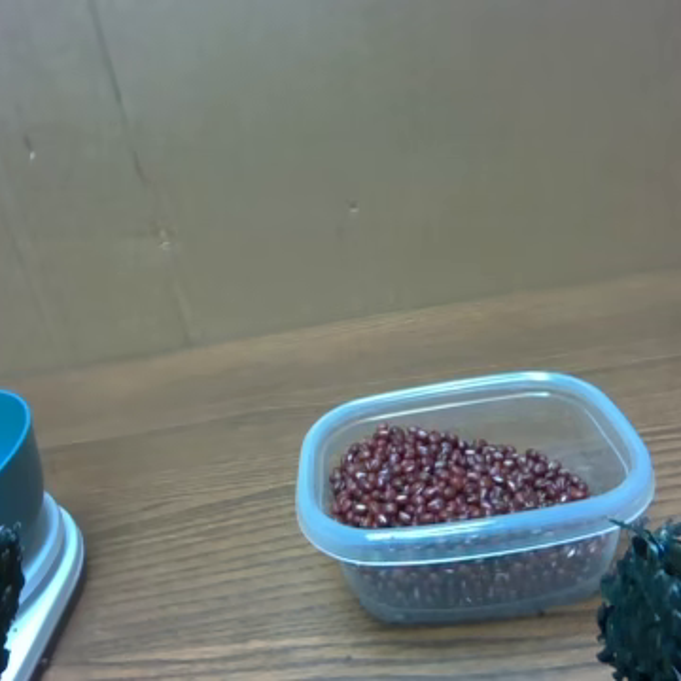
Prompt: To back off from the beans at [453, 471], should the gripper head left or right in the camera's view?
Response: Left

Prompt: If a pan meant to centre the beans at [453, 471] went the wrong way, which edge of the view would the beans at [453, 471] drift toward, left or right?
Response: Right

